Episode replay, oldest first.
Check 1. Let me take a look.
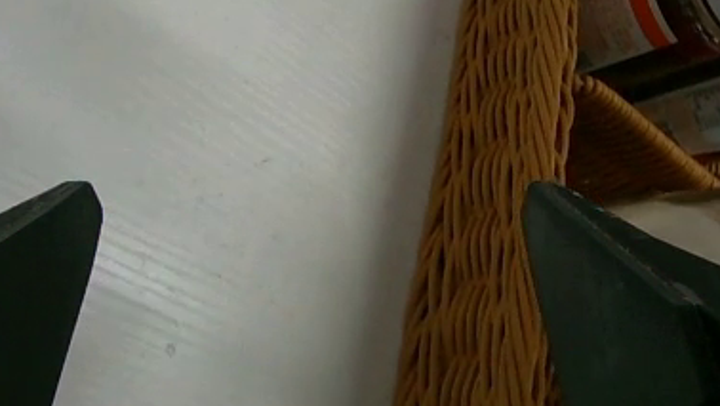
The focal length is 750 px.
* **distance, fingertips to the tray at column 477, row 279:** 11.9 cm
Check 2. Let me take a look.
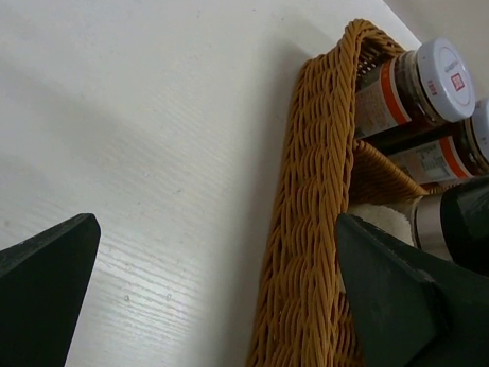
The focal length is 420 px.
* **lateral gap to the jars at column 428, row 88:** Right by 14.1 cm
